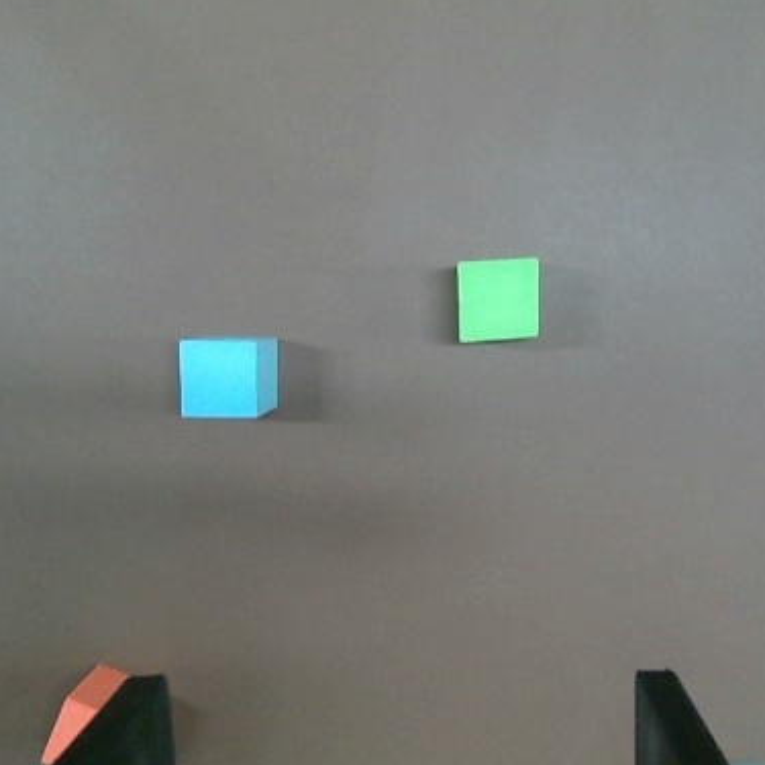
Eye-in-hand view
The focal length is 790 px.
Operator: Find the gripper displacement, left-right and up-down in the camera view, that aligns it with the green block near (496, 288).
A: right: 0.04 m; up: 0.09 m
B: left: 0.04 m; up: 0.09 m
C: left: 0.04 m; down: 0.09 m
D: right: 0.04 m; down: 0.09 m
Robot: A
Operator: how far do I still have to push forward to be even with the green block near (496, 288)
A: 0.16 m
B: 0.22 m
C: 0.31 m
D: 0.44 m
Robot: D
